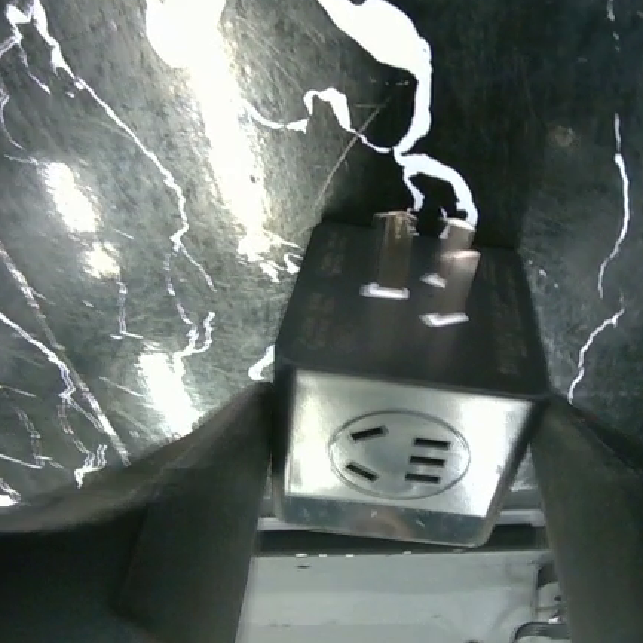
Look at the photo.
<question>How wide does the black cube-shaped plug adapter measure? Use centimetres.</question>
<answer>5.7 centimetres</answer>
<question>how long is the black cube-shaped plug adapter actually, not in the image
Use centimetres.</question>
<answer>8.0 centimetres</answer>
